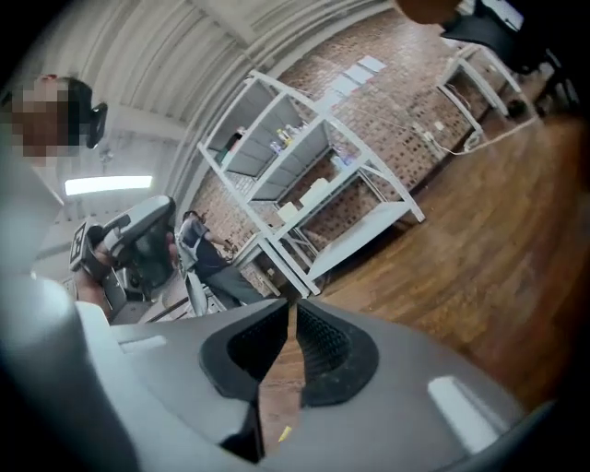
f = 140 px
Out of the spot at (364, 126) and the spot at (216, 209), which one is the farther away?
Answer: spot at (216, 209)
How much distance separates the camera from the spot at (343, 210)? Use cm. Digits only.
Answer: 142
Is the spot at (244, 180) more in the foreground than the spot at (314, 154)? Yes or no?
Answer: No.
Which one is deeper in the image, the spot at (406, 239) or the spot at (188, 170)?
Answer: spot at (188, 170)
